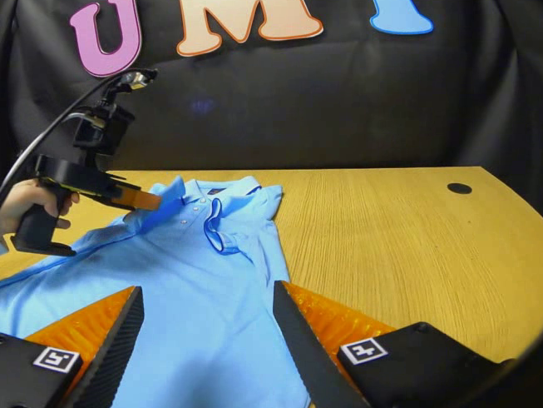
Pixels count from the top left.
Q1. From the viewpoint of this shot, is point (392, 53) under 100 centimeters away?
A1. Yep.

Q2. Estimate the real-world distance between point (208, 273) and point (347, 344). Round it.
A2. 23 centimeters.

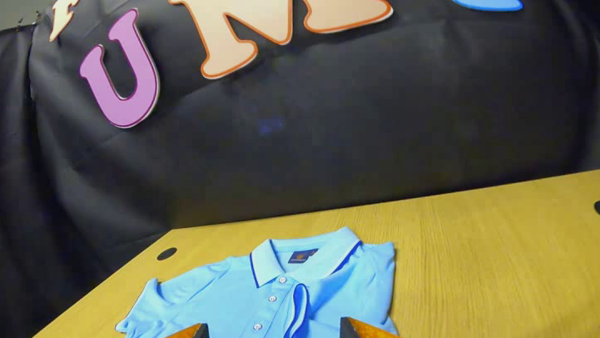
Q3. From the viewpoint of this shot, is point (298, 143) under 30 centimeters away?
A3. Nope.

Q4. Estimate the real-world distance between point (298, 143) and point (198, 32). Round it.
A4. 31 centimeters.

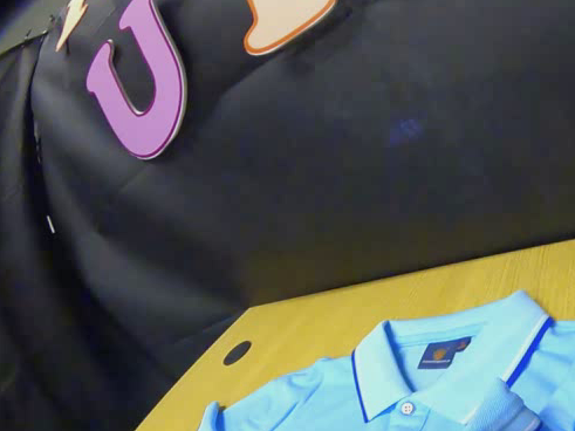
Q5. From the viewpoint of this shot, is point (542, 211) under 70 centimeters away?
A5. Yep.

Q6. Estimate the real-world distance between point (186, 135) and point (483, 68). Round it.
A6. 38 centimeters.

